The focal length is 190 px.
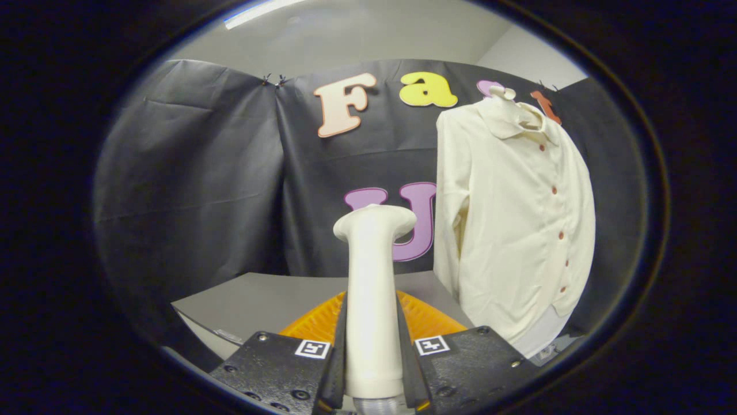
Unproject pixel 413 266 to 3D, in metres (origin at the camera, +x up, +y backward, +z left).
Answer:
(-0.205, -0.633, -0.141)

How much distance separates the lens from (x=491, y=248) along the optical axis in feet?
0.786

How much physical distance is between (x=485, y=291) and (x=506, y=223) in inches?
4.96

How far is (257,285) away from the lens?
1.206ft

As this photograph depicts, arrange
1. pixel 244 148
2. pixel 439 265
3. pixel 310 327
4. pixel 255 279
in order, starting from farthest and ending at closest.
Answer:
pixel 244 148, pixel 255 279, pixel 439 265, pixel 310 327

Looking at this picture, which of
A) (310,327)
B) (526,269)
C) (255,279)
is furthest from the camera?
(255,279)

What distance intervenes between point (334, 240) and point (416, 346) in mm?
610

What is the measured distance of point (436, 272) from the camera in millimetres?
366

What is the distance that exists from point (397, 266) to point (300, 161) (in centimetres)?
55.6

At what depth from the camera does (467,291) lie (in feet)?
0.791

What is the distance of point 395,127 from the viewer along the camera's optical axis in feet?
1.943

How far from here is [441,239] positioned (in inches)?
13.09

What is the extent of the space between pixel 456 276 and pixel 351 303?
0.723ft

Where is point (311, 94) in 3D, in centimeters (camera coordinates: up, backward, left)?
(59.9, -62.3, 26.5)

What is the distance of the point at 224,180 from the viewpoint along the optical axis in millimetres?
426

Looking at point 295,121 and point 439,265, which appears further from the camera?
point 295,121

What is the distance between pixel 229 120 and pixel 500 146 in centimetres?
78.5

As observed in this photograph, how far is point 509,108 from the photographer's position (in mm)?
262

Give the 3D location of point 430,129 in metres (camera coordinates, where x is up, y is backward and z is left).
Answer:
(0.342, -0.579, -0.201)

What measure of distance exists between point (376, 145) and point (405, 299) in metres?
0.586

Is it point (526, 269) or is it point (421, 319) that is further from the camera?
point (526, 269)

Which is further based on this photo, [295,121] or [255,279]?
[295,121]

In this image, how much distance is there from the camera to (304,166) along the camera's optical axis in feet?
2.075
